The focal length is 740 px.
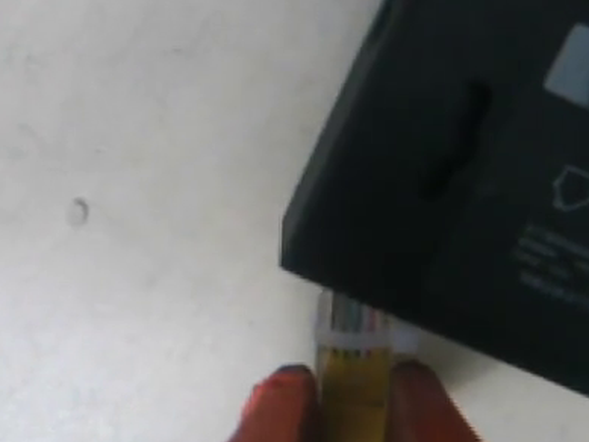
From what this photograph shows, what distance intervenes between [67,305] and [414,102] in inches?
2.74

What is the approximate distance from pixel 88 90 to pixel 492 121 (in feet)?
0.21

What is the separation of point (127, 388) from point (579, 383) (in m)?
0.07

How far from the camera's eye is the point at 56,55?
11.7 centimetres

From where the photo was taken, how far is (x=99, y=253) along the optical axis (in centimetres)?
12.6

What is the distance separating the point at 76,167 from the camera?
0.12 metres

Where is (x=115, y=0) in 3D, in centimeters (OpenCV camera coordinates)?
(-2.7, -3.3, 11.5)

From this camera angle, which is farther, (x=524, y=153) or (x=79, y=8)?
(x=79, y=8)

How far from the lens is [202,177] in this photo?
0.400ft

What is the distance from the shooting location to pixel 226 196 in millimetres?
123

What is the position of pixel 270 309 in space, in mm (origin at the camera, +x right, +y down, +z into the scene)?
(-4, 15, 128)

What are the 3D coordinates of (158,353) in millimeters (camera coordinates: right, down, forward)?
(-23, 23, 130)

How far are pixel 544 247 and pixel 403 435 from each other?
3.1 cm

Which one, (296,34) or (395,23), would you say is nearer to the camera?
(395,23)

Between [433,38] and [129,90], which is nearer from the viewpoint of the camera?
[433,38]

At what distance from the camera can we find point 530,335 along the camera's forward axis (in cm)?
10.2

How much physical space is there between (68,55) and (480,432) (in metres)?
0.09

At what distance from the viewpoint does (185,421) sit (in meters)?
0.13

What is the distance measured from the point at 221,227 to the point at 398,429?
0.146 feet

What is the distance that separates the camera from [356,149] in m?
0.10

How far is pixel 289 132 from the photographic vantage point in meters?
0.12
